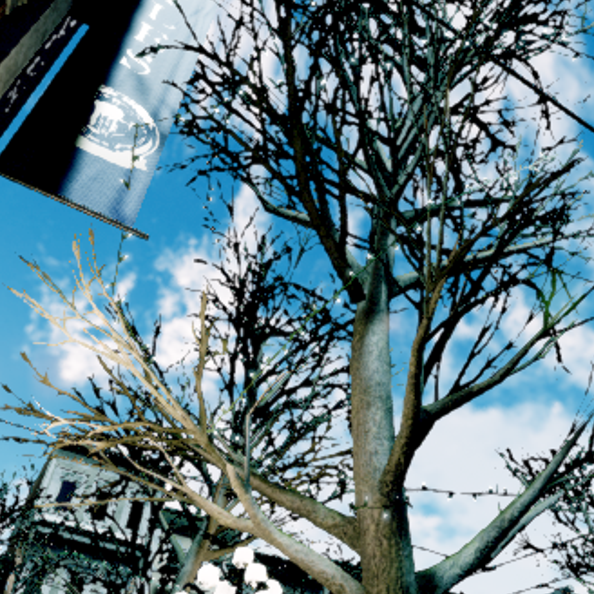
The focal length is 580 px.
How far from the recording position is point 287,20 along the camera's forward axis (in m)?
3.95

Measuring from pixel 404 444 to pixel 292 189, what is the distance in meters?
2.03

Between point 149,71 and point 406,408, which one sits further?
point 149,71

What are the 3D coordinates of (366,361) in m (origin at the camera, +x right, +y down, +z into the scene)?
(0.46, 0.44, 3.80)

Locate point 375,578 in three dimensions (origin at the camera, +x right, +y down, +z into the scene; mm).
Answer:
(415, 1480, 2928)

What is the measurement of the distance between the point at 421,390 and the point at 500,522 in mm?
895

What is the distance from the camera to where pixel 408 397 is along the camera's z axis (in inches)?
118

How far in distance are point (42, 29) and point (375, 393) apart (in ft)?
10.8

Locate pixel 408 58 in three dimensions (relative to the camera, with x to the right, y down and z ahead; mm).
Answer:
(471, -989, 2517)

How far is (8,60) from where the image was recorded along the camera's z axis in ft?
11.5

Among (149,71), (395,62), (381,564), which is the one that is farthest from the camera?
(395,62)

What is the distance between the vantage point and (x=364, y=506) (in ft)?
10.4

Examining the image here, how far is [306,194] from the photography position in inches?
165

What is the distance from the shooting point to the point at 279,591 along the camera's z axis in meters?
6.28

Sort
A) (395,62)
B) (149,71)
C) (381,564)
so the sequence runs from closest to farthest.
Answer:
(381,564) → (149,71) → (395,62)

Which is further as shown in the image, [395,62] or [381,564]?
[395,62]

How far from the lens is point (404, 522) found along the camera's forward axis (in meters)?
3.13

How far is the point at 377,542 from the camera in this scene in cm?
303

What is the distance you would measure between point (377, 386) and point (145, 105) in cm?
249

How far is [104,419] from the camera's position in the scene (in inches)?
141

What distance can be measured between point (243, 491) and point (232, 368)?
6.74m

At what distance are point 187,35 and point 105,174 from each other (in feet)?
6.75
